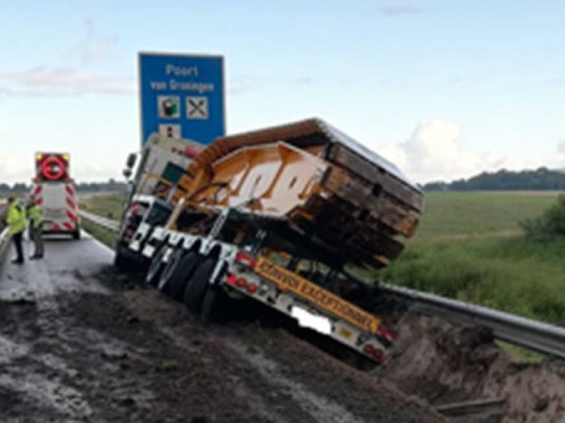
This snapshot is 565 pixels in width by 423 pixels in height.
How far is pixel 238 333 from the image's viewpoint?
9.81 metres

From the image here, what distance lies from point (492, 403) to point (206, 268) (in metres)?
4.70

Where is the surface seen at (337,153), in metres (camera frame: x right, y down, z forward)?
(0.59, -0.63, 9.56)

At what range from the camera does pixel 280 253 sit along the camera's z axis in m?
11.3

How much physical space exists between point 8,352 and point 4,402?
2.26 metres

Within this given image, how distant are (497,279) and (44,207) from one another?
20.5 meters

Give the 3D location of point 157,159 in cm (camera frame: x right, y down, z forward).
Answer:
(-239, -101, 1692)

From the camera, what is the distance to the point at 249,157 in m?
13.1

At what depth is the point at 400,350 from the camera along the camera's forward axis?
9.17 metres

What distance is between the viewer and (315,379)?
758 cm

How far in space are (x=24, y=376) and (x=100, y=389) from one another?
0.97 m

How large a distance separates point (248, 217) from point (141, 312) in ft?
7.01

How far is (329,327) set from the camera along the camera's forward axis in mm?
8941

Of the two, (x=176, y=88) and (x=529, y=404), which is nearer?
(x=529, y=404)

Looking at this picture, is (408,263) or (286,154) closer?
(286,154)

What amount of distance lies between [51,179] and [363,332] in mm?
22378

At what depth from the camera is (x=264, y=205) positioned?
438 inches

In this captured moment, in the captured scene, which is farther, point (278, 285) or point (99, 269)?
point (99, 269)

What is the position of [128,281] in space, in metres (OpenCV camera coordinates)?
(-2.82, 1.28, 16.04)

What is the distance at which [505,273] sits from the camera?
490 inches

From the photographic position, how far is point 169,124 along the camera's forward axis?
64.7 ft

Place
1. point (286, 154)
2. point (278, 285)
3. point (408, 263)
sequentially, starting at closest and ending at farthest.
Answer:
point (278, 285) → point (286, 154) → point (408, 263)

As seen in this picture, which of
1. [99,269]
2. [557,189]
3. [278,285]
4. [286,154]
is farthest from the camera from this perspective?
[557,189]
